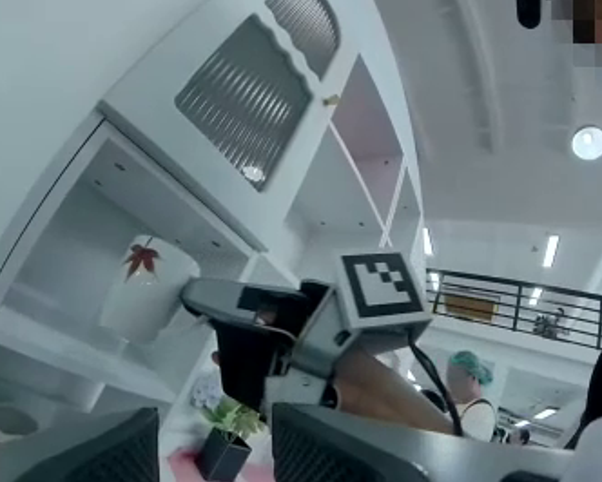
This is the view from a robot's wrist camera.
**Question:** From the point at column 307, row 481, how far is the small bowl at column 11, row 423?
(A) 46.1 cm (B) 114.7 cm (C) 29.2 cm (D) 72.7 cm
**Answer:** (A)

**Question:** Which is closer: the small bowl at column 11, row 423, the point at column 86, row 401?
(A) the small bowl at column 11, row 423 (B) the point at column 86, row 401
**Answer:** (A)

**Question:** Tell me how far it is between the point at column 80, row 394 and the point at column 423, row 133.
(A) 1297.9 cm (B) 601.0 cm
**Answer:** (B)

